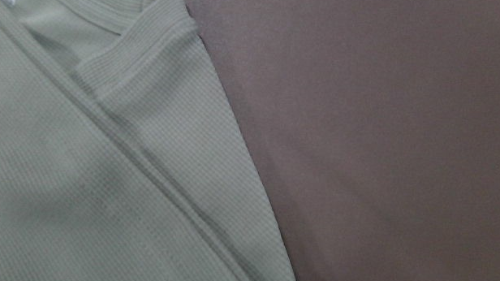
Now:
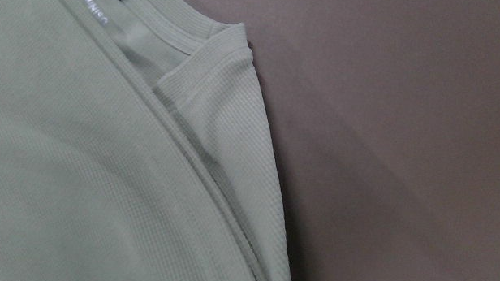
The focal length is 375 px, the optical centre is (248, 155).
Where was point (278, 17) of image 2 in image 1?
[253, 38]
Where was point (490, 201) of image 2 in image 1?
out of view
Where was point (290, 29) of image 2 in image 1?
[269, 53]
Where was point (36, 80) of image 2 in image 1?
out of view
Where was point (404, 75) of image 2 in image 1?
[412, 108]
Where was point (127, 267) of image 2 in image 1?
out of view
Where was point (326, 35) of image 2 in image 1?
[313, 59]
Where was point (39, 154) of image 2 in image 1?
out of view
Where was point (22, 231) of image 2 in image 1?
out of view
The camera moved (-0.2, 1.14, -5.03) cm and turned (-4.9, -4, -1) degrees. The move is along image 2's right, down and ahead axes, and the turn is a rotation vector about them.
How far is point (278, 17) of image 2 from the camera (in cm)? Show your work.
In image 1: (253, 38)
Lens distortion: small
With the camera's turn undone = (253, 38) rotated by (4.9, 4, 1) degrees = (282, 2)
Parallax in y = 2 - 17 = -15 px
Pixels from centre = 2 - 155 = -153 px
Depth = (focal length × move down - pixels from centre × move ahead) / parallax = (375 × 1.14 - (-153) × (-5.03)) / (-15) = (427.5 - 769.59) / (-15) = -342.09 / (-15) = 22.8 cm
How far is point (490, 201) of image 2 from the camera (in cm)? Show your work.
In image 1: out of view, so can't triangulate
Estimated depth ≈ 19.5 cm
